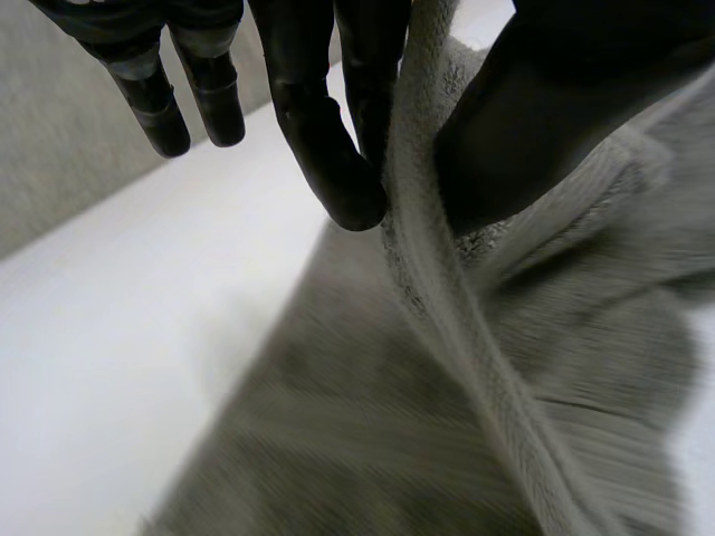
Q: Quick one: depth of the spot at pixel (32, 474), in cm? No need to be exact. Leave out the unit.
A: 26
Q: Quick one: depth of the spot at pixel (55, 182), in cm? No need to be exact. Leave out the unit.
A: 58
Q: Quick one: depth of the spot at pixel (148, 275), in cm? No need to be exact. Leave out the unit.
A: 40
Q: Quick one: depth of the spot at pixel (37, 213), in cm? No need to be exact. Leave out the unit.
A: 58
Q: Quick one: depth of the spot at pixel (179, 430), in cm? No need to be exact. Leave out the unit.
A: 25
Q: Quick one: depth of the spot at pixel (26, 467), in cm? No need to be exact. Leave out the unit.
A: 26
Q: Length of the straight line joining the spot at pixel (148, 275) and the spot at pixel (26, 467), in cm? No need to be exact. Leave out the unit.
A: 18
Q: At what distance from the camera does the spot at pixel (31, 38) appear, in cm? No need to be exact. Leave out the unit.
A: 51
